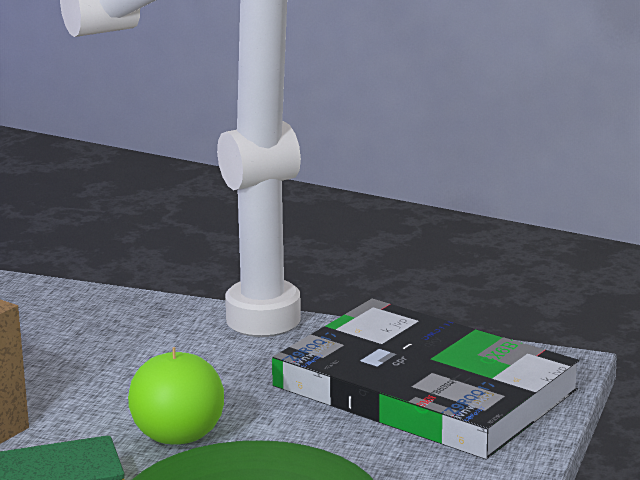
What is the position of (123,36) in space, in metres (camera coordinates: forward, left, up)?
(4.648, 0.539, 0.558)

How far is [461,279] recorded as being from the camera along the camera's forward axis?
3913 millimetres

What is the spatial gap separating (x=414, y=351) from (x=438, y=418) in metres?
0.120

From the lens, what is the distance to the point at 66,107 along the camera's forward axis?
483.7 cm

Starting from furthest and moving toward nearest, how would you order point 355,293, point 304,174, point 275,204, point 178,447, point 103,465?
1. point 304,174
2. point 355,293
3. point 275,204
4. point 178,447
5. point 103,465

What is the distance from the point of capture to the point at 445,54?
13.689ft

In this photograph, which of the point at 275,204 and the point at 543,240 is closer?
the point at 275,204

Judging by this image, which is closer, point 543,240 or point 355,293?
point 355,293

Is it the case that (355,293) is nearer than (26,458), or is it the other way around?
(26,458)

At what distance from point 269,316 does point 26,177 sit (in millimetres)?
3018

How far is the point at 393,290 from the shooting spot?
3.861 metres

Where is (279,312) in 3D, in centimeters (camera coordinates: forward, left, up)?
(166.4, 4.0, -7.1)

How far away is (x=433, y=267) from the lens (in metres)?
3.979

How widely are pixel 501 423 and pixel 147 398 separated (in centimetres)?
30.4

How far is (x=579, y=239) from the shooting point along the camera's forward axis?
4.125 m

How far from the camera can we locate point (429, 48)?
4189 millimetres

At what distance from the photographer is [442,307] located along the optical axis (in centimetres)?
377.3

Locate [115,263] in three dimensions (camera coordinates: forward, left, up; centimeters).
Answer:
(402.6, 48.6, -5.6)

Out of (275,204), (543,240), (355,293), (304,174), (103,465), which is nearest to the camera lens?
(103,465)

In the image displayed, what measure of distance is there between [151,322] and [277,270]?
0.145 m

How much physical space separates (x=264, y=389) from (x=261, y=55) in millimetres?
309

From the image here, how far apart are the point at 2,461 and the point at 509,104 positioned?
2886mm

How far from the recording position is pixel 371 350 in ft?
5.168
